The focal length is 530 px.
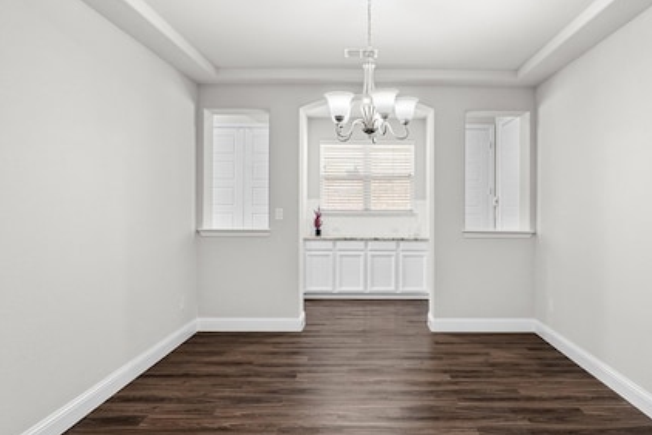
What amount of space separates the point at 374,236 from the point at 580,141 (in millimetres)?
3625

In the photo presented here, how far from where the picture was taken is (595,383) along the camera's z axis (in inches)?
143

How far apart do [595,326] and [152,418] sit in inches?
121

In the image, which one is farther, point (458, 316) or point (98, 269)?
point (458, 316)

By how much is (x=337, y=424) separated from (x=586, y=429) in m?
1.40

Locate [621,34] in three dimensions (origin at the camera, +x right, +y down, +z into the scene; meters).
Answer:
(1.96, -1.21, 3.33)

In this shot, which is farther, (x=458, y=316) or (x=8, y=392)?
(x=458, y=316)

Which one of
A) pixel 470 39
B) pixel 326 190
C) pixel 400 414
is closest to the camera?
pixel 400 414

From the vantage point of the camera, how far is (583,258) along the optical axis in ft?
13.0

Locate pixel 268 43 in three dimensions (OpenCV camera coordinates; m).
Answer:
(-0.45, -1.39, 4.25)

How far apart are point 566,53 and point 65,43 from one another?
11.3ft

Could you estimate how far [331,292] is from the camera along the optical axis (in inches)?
278

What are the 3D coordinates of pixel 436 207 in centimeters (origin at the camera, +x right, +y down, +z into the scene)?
(111, -10, 521)

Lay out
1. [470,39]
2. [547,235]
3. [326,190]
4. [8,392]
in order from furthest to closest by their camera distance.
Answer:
[326,190]
[547,235]
[470,39]
[8,392]

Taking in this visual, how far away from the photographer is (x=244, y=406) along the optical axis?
341cm

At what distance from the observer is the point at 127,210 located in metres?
3.81

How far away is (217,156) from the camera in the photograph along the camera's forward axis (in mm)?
7790

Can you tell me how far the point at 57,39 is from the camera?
2.98 m

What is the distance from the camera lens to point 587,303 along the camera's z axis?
3903 millimetres

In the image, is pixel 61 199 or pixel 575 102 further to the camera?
pixel 575 102

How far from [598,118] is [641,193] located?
82cm

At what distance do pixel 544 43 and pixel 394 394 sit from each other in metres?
2.89

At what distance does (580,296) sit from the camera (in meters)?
4.05
